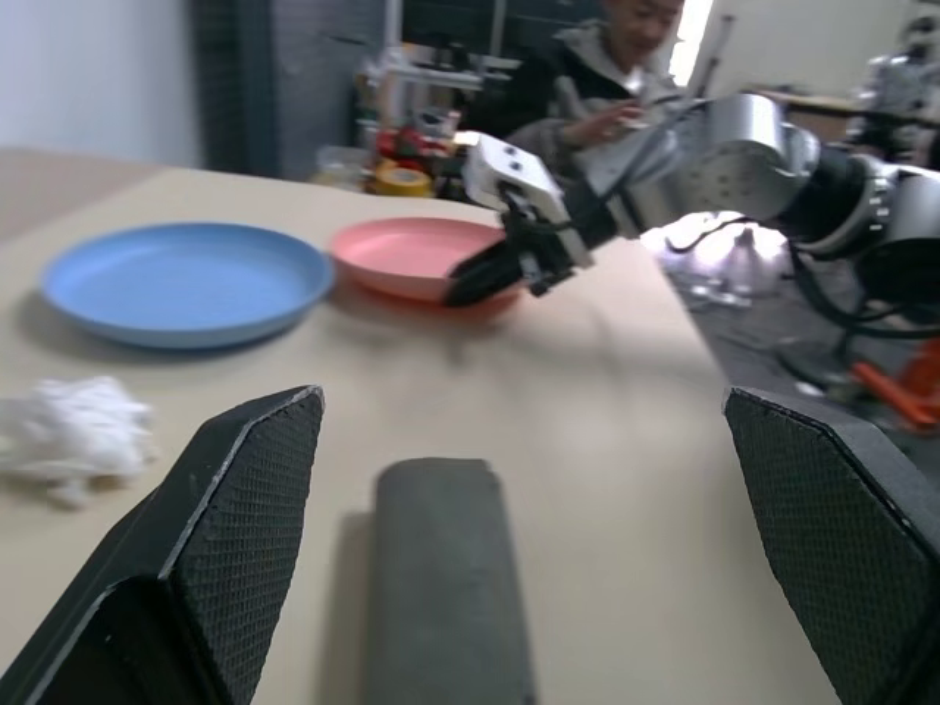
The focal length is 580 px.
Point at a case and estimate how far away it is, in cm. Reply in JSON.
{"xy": [439, 589], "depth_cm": 21.2}
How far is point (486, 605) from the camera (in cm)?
20.8
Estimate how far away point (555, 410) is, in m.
0.376
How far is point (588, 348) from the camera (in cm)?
45.3
